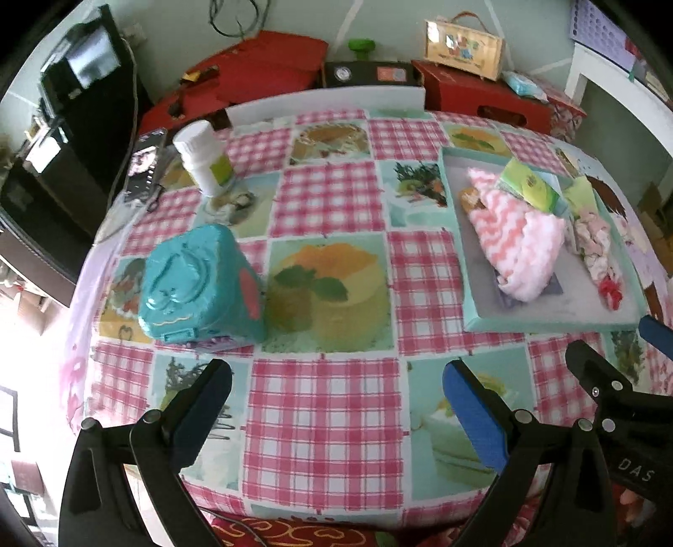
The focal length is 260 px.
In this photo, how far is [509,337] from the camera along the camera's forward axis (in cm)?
19.0

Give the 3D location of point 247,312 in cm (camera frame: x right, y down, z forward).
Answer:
(-6.5, 1.7, 18.4)

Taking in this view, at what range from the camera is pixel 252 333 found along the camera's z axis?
0.639 feet

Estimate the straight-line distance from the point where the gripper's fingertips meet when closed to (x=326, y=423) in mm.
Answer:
83

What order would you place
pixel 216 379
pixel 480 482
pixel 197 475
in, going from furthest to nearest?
pixel 197 475, pixel 480 482, pixel 216 379

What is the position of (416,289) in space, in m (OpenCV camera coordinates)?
(0.072, 0.000, 0.222)

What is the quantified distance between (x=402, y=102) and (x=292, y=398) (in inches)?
20.82

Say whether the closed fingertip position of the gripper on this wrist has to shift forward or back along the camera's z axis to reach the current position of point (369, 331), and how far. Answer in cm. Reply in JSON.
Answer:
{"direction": "forward", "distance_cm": 8.1}

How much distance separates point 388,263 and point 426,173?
5.98 inches

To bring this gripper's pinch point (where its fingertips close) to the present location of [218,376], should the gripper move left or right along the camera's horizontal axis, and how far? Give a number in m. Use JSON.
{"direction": "left", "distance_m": 0.047}

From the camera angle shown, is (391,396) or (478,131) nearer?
(391,396)

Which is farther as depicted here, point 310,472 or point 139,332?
point 139,332

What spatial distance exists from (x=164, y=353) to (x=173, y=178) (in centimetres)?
31.4

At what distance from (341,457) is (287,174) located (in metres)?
0.33

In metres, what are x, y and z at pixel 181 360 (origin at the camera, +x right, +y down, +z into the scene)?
(-0.153, 0.070, 0.217)

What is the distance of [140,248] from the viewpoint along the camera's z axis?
28.7 cm

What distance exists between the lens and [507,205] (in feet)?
0.60

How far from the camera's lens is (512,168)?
0.19 metres

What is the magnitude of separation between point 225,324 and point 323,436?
109 mm

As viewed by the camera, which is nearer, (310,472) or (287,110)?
(310,472)

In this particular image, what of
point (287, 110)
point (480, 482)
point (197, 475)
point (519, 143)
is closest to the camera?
point (480, 482)

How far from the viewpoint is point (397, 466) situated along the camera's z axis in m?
0.15

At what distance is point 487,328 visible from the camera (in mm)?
185

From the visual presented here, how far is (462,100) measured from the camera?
0.40 m

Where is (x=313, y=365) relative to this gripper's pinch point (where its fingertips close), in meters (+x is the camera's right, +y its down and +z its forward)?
(-0.017, 0.027, 0.074)

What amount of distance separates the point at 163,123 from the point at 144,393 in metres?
0.62

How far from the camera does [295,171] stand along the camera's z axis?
1.043ft
